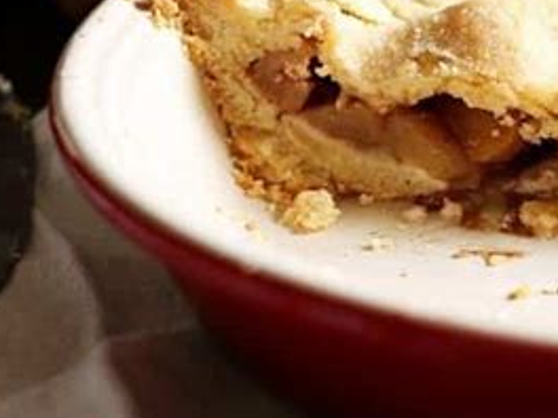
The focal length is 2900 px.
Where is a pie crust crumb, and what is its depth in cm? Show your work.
Pixel: (311, 212)
Edge pixels: (282, 220), (335, 203)
Size in pixels = √((335 - 282)² + (220 - 203)²) = 56 px
Actual size ≈ 1.2 cm
Depth = focal length · actual size / size in pixels = 2900 · 1.2 / 56 = 62.1 cm
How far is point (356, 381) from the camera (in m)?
0.518
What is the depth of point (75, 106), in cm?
57.7
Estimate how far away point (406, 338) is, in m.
0.494
